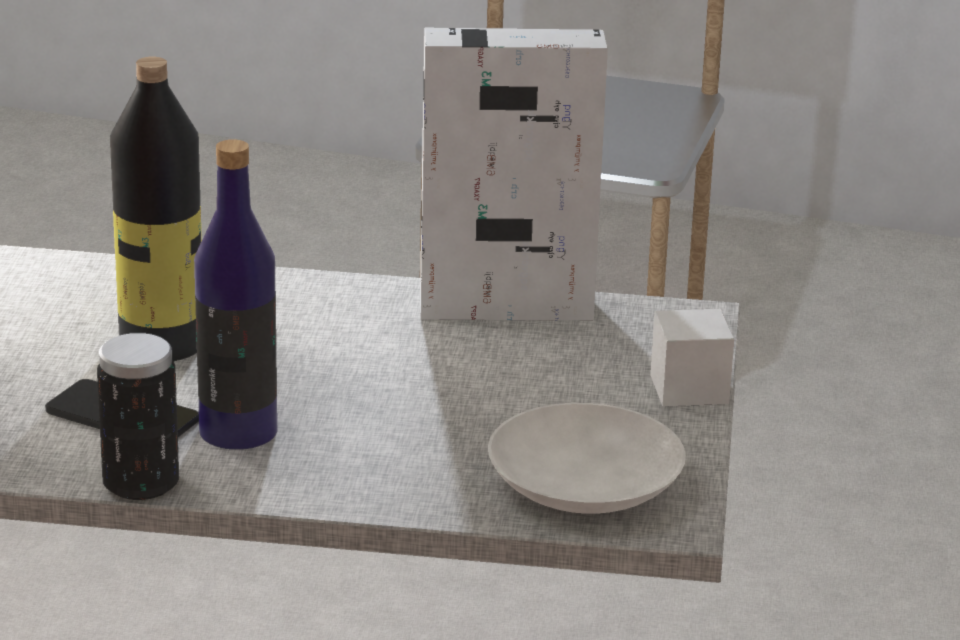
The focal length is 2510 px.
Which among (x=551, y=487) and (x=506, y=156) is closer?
(x=551, y=487)

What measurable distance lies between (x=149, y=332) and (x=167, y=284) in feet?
0.19

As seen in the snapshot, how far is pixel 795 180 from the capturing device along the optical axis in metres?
4.89

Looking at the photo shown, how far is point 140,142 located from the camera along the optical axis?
8.076 ft

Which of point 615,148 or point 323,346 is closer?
point 323,346

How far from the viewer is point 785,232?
15.913 ft

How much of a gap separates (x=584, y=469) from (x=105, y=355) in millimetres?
467

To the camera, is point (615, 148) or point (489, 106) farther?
point (615, 148)

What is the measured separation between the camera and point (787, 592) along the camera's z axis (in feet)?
12.23

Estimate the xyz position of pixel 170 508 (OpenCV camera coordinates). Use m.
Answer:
(-0.286, 0.174, 2.318)

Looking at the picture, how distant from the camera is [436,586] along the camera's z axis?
12.198 feet

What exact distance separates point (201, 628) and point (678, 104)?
1.24 metres

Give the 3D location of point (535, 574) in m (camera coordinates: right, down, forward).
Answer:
(0.083, 0.381, 3.754)

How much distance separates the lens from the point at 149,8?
511.4 centimetres

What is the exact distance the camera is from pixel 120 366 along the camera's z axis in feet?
7.42

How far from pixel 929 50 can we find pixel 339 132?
3.968ft

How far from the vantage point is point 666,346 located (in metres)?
2.48

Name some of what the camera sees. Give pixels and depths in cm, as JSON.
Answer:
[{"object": "bottle", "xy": [235, 315], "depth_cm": 234.8}]
